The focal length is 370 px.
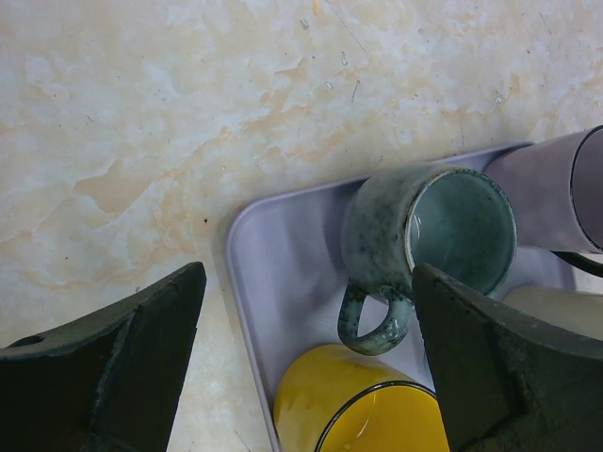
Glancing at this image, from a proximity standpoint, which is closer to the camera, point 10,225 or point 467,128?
point 10,225

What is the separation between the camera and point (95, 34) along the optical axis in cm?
22.2

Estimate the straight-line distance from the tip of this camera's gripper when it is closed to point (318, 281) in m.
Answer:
0.119

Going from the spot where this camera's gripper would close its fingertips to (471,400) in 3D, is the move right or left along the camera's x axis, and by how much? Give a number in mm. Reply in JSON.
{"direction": "right", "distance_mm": 43}

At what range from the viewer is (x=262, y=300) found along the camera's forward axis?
0.828 feet

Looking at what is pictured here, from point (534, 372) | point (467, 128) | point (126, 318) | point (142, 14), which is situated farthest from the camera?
point (467, 128)

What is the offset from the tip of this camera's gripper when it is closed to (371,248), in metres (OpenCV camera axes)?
(0.036, -0.007, 0.061)

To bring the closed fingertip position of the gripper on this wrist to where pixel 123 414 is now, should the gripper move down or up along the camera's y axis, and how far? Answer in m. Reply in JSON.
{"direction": "down", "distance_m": 0.025}

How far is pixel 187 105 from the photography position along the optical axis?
0.240 metres

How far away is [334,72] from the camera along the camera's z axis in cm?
27.6

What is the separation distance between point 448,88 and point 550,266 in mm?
194

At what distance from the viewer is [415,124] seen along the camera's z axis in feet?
0.984

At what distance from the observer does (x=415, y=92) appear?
0.301 meters

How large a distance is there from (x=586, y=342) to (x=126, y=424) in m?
0.104

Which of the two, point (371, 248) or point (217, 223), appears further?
point (217, 223)

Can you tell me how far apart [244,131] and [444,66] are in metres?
0.184

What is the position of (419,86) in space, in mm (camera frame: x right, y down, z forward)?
(94, -116, 302)

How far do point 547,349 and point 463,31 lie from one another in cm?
33.2

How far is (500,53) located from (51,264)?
0.392 metres

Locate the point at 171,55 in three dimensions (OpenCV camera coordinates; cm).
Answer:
(-8.7, -11.2, 23.7)

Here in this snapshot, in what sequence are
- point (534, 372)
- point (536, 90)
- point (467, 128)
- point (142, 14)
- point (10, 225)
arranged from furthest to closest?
point (536, 90)
point (467, 128)
point (142, 14)
point (10, 225)
point (534, 372)

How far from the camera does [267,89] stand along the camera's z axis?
25.9 cm

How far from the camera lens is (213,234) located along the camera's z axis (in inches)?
9.64

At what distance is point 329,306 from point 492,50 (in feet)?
0.894

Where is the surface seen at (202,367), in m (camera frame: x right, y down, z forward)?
(-0.069, 0.093, 0.241)

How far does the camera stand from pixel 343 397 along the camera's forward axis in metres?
0.187

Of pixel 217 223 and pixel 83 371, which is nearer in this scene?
pixel 83 371
